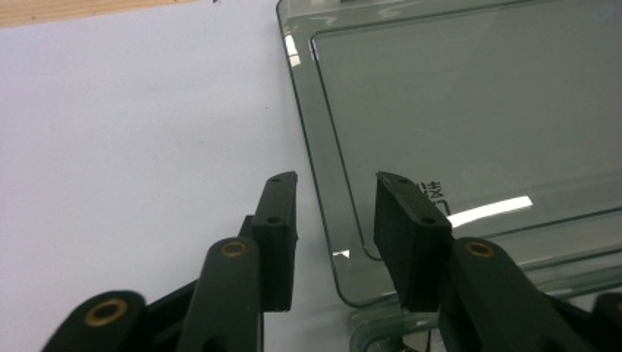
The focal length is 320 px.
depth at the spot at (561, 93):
15.1 cm.
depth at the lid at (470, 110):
14.3 cm.
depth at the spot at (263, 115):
14.9 cm.
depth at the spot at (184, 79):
15.2 cm.
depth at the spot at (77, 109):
14.8 cm.
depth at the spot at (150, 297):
13.4 cm.
